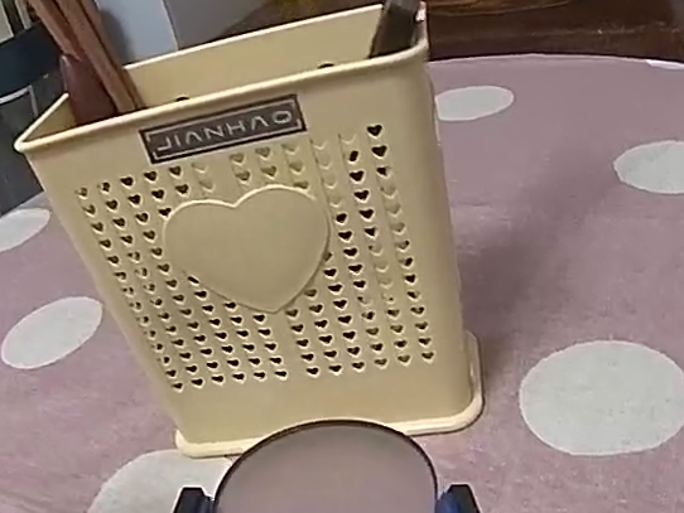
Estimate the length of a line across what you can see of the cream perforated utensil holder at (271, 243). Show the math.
Real size ~ 13.2 cm
Opposite edges: (87, 270), (449, 213)
Size in the image = sqrt((449 - 87)**2 + (270 - 213)**2) = 366 px
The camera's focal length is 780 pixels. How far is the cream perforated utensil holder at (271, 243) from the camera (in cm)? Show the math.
Depth = focal length * real size / size in the image = 780 * 13.2 / 366 = 28.1 cm
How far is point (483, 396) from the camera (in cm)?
32.0
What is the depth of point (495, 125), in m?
0.534
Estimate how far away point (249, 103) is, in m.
0.233
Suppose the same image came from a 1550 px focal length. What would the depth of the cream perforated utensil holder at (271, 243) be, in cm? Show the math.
Depth = focal length * real size / size in the image = 1550 * 13.2 / 366 = 55.9 cm
